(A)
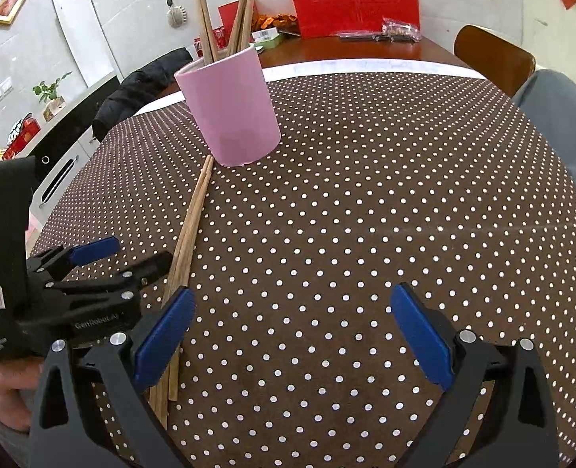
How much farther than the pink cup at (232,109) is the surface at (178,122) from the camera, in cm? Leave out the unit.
16.3
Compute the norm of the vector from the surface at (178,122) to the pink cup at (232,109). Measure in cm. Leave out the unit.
22.6
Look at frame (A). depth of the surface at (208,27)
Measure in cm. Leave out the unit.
17.8
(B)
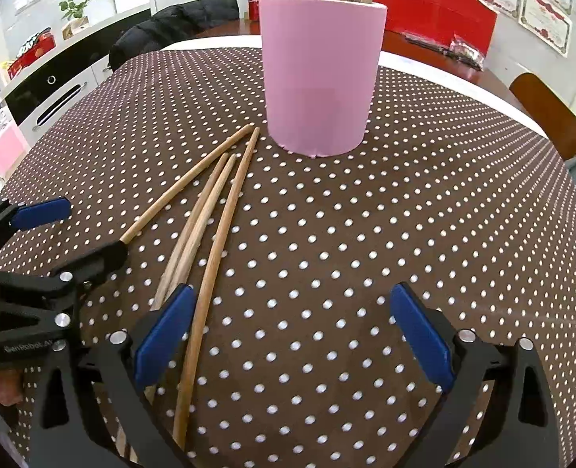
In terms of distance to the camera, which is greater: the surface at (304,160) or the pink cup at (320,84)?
surface at (304,160)
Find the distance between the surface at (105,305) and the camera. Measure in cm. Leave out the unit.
10.9
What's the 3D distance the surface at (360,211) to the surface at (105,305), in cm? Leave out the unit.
16.1
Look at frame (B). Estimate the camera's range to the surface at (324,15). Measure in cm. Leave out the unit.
8.3
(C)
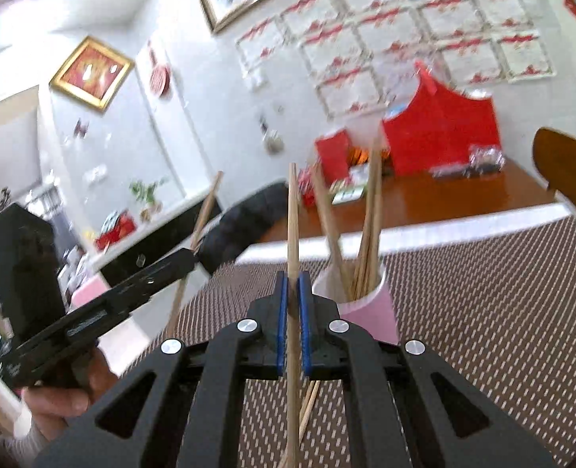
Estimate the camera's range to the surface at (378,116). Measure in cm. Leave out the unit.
85.2
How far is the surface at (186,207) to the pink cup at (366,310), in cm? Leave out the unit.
129.1
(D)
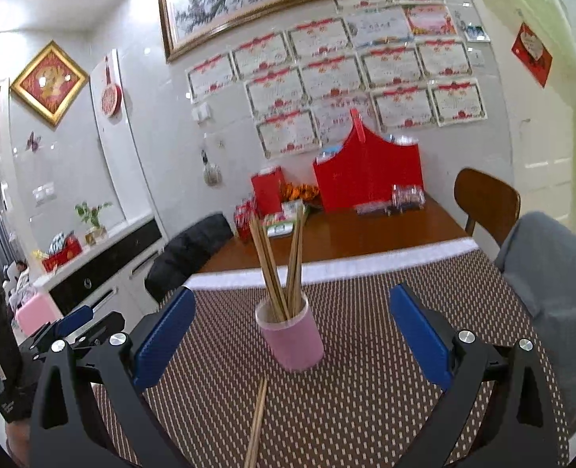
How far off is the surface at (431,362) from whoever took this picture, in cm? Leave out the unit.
6.9
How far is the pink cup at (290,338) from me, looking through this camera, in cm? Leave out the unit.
31.3
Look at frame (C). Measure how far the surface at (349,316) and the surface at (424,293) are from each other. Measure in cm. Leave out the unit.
16.6
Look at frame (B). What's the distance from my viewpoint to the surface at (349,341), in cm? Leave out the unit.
10.3
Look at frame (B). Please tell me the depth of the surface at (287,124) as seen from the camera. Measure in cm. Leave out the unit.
15.3
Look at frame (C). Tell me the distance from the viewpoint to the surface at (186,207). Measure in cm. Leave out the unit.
130.3
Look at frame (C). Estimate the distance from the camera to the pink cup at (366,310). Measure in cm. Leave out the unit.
20.6
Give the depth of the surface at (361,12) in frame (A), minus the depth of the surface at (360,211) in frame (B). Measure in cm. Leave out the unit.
35.0
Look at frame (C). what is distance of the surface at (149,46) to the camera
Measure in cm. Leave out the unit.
108.1
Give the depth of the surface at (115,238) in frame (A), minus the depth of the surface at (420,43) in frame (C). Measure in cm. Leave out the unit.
-39.6
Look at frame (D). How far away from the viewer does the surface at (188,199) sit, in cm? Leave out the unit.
131.6
